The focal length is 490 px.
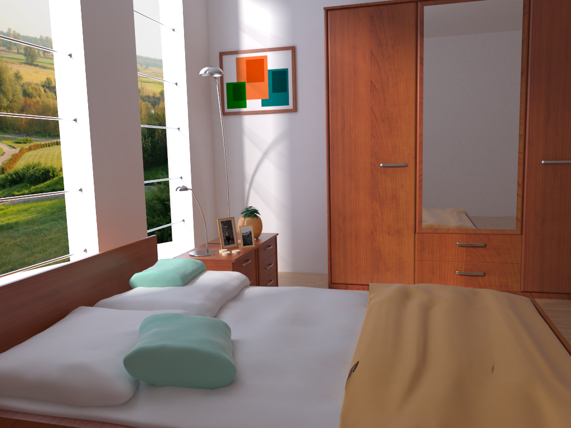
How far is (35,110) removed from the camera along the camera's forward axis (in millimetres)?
4656

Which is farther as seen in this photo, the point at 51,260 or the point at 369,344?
the point at 51,260

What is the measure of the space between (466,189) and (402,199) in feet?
1.39

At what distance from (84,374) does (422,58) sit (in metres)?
2.81

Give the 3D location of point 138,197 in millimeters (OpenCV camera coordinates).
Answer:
(-922, -103, 3091)

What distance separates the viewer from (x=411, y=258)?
3.47m

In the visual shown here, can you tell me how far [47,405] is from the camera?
1.43 m

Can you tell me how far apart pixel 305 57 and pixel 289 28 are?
0.85 feet

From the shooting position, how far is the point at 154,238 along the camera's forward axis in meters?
2.80

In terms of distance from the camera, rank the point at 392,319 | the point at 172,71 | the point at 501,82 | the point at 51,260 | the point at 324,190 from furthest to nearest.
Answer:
1. the point at 324,190
2. the point at 172,71
3. the point at 501,82
4. the point at 51,260
5. the point at 392,319

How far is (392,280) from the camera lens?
11.6 feet

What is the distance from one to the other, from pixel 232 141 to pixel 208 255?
1.58m

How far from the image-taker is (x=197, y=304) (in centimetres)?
207

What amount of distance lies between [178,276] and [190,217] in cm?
158

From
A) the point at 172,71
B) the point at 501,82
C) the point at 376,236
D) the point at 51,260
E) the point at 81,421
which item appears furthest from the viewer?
the point at 172,71

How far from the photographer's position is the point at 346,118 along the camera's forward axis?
136 inches

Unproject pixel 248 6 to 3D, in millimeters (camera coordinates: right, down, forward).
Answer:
(-296, -1676, 4001)

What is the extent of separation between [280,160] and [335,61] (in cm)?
99

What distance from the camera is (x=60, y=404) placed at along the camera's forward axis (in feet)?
4.70

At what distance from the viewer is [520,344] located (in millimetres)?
1700

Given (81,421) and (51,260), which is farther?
(51,260)

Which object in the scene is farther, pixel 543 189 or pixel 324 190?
pixel 324 190

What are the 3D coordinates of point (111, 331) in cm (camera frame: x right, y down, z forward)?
(-63, 42, 178)
